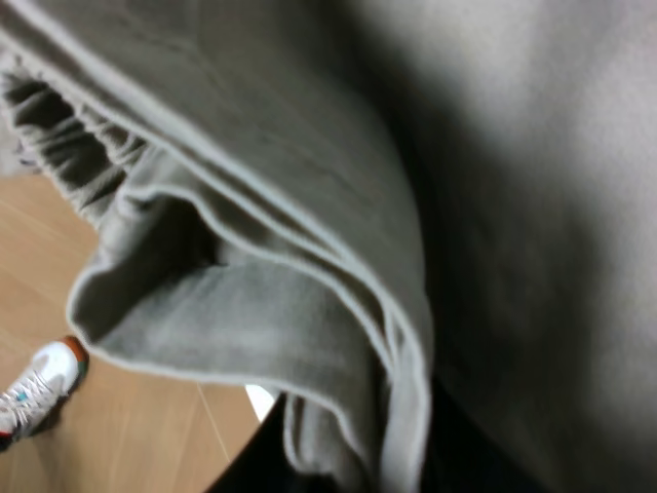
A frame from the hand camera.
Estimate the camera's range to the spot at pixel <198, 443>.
104.4 centimeters
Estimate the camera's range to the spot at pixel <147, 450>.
110.5 centimeters
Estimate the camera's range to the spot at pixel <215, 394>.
100.9 centimeters
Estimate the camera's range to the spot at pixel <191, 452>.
105.4 centimeters
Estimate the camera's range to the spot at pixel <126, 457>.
113.2 centimeters
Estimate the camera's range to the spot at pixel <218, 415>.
101.2 centimeters
